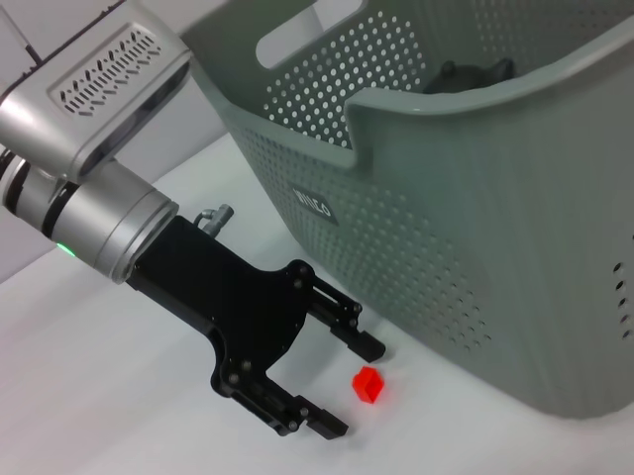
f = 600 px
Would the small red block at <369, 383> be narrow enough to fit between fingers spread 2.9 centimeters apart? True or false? true
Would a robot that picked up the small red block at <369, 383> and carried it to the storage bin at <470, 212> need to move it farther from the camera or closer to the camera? closer
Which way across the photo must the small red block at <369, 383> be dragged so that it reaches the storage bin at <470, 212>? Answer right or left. right
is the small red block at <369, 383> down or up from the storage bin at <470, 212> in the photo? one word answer down
